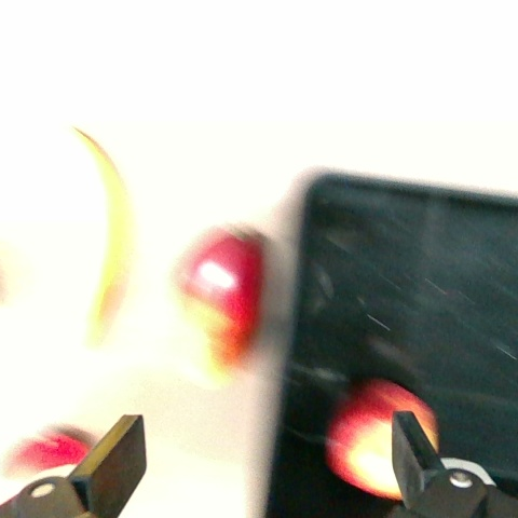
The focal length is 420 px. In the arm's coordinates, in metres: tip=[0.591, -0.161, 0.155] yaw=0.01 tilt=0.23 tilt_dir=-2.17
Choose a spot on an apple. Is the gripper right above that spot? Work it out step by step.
Apple: pixel (359, 434)
Going straight down, the gripper lands at: (311, 289)
Error right in the picture ≈ 0.038 m
Error up in the picture ≈ -0.085 m
Picture right, in the arm's axes = (cos(yaw), sin(yaw)) = (cos(0.01), sin(0.01)) = (1.000, 0.010)
Picture up, in the arm's axes = (-sin(yaw), cos(yaw)) = (-0.010, 1.000)
Move = error right · picture right + error up · picture up = 0.038 · (1.000, 0.010) + (-0.085) · (-0.010, 1.000) = (0.039, -0.085) m
New position = tip + move = (0.591, -0.161) + (0.039, -0.085) = (0.630, -0.246) m
Length of the move = √(0.039² + (-0.085)²) = 0.094 m
Lined up (within 0.02 m)? 0.094 ≥ 0.02, so no
